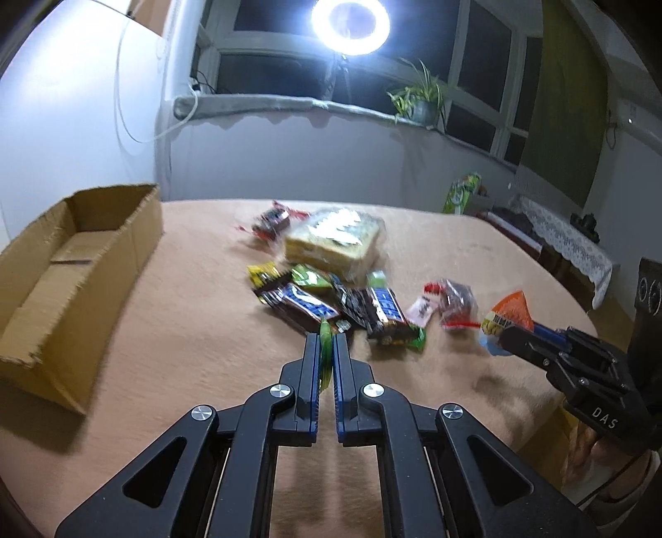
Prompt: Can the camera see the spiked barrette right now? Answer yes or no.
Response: no

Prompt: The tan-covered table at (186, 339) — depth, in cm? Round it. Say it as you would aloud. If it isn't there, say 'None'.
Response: seventeen centimetres

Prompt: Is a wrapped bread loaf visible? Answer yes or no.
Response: yes

